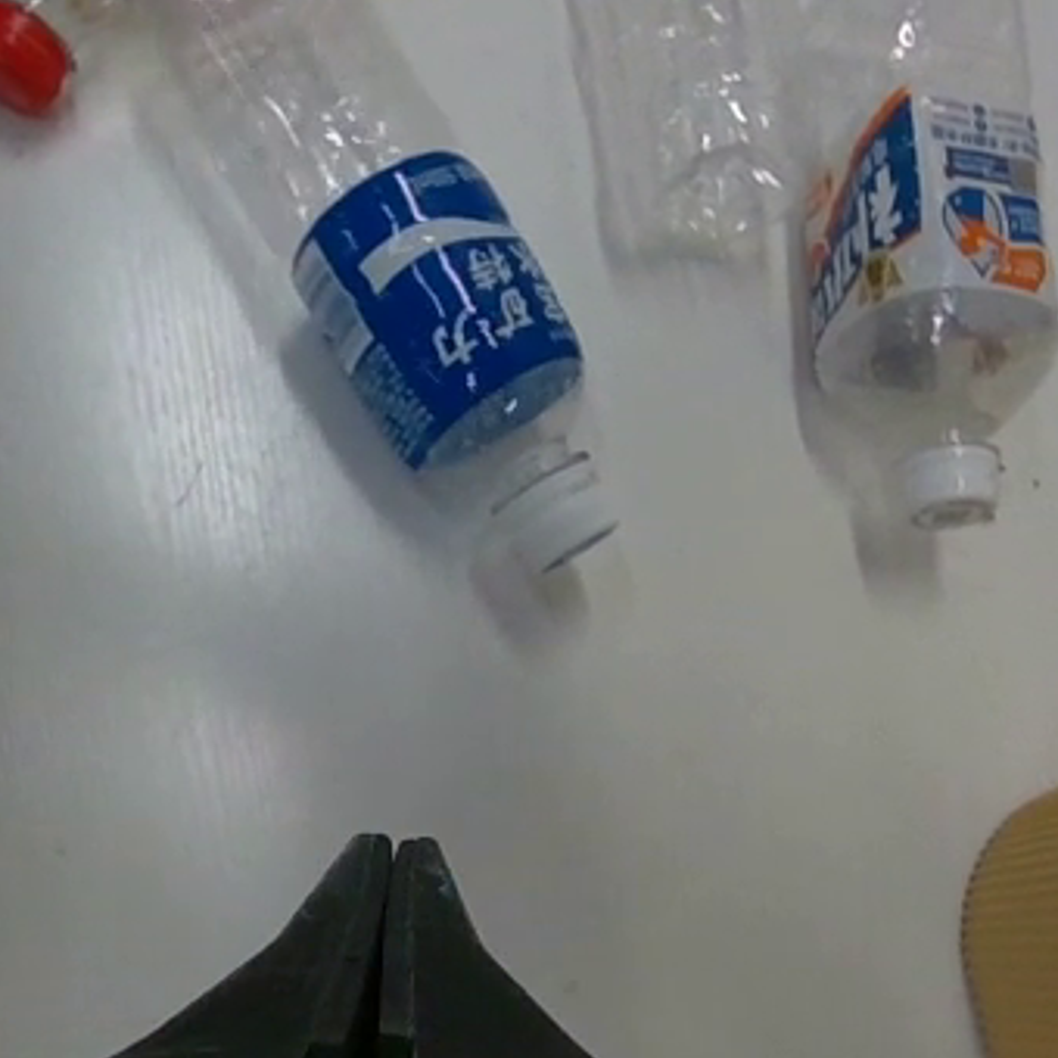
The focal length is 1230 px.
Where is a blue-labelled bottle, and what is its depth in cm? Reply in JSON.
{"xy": [437, 312], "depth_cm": 32.3}
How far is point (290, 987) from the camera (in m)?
0.095
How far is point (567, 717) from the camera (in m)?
0.374
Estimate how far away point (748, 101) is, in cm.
43.3
